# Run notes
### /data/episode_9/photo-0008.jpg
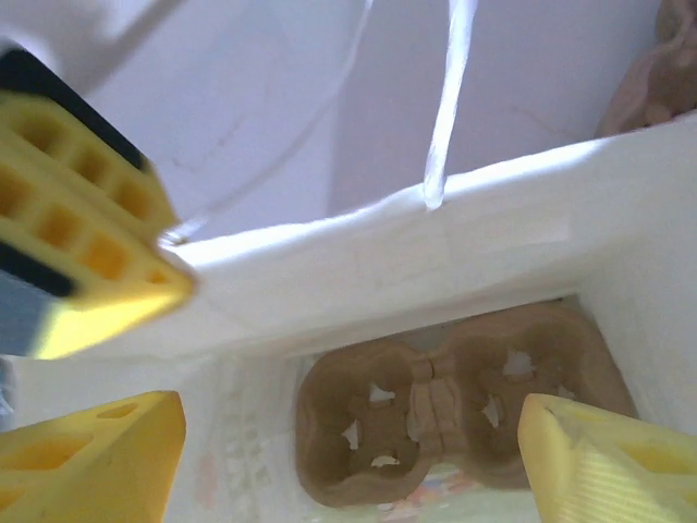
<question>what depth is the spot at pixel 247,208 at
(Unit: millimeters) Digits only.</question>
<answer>426</answer>
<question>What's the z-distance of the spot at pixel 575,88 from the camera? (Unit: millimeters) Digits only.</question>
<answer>366</answer>
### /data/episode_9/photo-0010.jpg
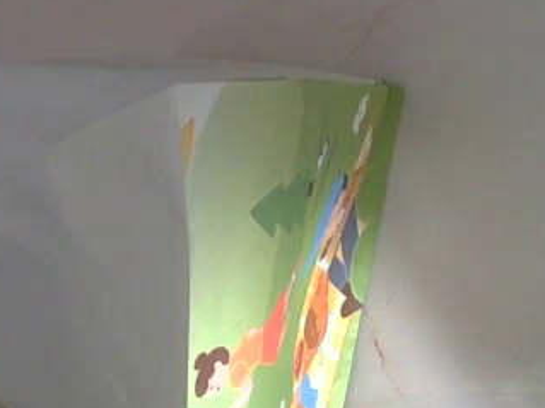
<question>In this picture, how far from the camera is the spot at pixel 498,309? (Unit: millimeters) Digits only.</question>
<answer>291</answer>
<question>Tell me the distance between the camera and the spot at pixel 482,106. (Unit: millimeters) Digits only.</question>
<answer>279</answer>
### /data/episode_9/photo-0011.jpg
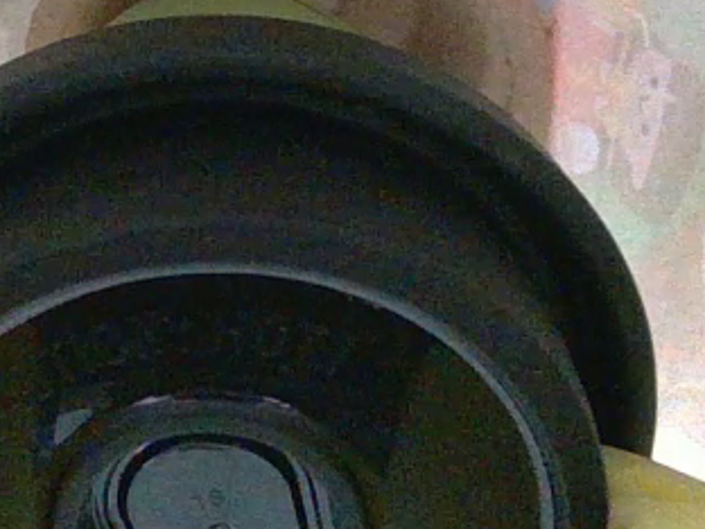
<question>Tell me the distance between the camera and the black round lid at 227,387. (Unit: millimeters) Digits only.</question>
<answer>84</answer>
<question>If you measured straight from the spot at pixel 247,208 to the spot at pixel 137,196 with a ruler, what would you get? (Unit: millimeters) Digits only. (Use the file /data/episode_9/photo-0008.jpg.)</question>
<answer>316</answer>
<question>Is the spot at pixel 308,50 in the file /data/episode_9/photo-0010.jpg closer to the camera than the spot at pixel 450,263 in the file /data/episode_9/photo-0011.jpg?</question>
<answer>no</answer>
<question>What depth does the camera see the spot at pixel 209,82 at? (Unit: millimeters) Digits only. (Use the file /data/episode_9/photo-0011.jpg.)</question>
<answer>84</answer>
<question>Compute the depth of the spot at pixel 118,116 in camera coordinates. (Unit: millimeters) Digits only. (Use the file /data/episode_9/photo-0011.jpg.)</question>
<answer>86</answer>
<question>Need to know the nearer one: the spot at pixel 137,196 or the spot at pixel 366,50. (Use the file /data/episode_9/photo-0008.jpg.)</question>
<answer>spot at pixel 137,196</answer>
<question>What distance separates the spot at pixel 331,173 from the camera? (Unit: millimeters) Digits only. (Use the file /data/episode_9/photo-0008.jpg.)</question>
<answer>410</answer>
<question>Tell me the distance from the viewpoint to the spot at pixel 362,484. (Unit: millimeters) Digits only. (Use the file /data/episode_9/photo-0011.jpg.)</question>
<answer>91</answer>
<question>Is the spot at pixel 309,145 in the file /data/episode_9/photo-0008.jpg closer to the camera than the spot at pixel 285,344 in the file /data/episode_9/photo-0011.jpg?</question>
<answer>no</answer>
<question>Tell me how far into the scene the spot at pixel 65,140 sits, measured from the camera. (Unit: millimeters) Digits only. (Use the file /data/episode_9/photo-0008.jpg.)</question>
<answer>102</answer>
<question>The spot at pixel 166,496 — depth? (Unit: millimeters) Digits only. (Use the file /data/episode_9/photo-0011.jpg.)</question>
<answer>89</answer>
